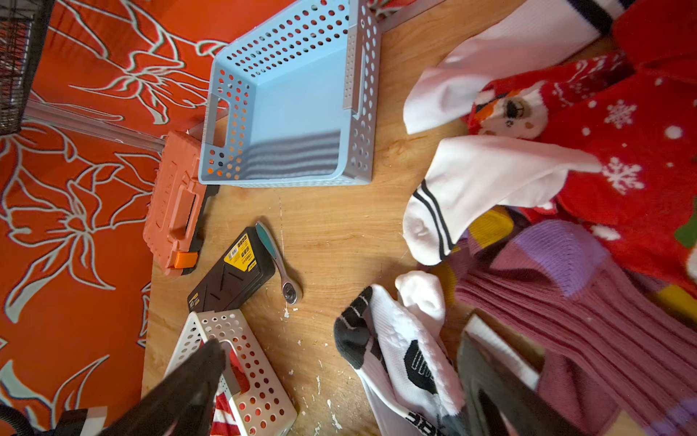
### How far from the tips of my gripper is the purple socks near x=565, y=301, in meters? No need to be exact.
Around 0.16 meters, I'd say.

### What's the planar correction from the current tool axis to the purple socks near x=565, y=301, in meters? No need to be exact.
You'd move 0.14 meters to the right and 0.03 meters down.

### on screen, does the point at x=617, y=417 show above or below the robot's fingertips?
The point at x=617, y=417 appears below the robot's fingertips in the picture.

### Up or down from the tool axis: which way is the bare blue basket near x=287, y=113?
It's up.

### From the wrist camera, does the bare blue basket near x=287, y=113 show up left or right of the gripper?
Pretty sure it's left.

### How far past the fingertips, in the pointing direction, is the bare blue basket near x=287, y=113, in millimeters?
383 millimeters from the fingertips.

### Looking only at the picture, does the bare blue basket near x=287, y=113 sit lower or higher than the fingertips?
The bare blue basket near x=287, y=113 is higher in the picture.

